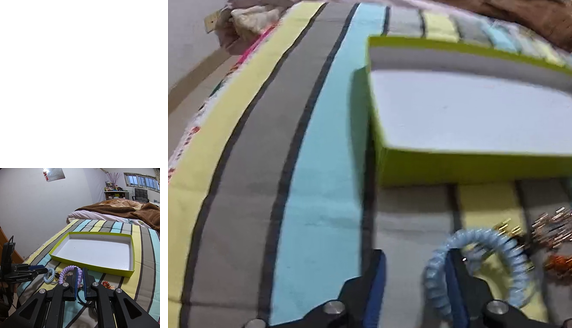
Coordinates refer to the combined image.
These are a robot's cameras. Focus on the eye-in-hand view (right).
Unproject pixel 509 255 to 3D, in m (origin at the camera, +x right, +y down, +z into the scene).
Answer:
(0.071, 0.047, 0.118)

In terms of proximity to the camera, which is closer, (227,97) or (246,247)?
(246,247)

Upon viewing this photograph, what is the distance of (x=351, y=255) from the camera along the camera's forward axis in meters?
0.131

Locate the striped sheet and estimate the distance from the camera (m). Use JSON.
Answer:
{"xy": [328, 168], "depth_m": 0.166}

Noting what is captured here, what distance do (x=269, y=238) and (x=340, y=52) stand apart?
20.8 centimetres

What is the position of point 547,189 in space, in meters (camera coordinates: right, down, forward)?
(0.132, 0.017, 0.166)

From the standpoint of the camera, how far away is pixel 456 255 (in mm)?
101

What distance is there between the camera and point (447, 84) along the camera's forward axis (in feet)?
0.770

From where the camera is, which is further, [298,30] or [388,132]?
[298,30]

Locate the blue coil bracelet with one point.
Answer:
[509,258]

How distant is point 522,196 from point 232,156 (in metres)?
0.203

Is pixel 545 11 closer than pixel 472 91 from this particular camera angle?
No

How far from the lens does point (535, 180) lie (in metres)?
0.171

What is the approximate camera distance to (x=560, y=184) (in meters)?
0.170

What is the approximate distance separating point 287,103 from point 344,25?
0.577 ft

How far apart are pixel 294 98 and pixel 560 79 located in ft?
1.019

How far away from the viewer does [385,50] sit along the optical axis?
0.782ft

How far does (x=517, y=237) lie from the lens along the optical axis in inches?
5.15

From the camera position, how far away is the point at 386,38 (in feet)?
0.762
